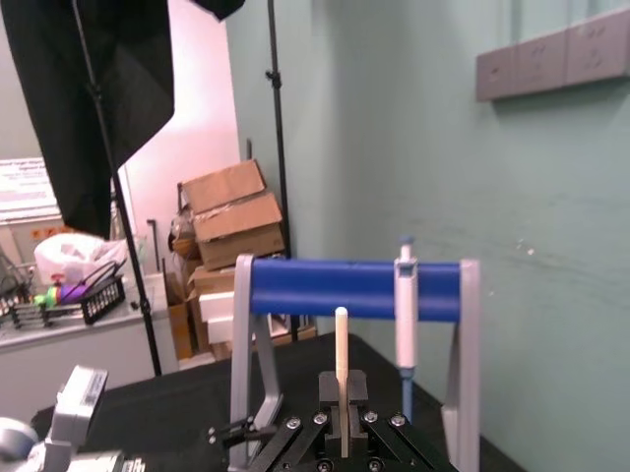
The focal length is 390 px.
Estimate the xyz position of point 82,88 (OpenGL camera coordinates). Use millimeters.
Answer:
(-619, 405, -1005)

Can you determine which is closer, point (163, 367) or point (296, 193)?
point (163, 367)

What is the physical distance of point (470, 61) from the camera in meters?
0.807

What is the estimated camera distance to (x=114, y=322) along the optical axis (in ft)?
3.775

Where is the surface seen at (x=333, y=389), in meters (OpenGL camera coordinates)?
(0.006, -0.060, -0.156)

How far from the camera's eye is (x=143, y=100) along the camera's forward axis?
1.112m

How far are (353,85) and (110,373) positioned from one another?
3.860ft

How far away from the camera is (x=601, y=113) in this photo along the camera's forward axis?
23.45 inches

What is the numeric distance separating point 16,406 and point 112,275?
1.448 feet

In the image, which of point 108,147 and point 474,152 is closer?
point 474,152

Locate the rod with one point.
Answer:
(342, 358)

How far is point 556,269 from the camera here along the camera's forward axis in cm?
70.2

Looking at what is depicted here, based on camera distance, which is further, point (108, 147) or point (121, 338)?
point (121, 338)

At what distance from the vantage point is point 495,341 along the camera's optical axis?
33.81 inches

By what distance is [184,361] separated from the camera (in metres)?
2.171

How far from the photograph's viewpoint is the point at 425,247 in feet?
3.364

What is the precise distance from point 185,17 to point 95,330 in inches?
84.65

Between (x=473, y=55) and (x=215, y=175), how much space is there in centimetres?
128.1
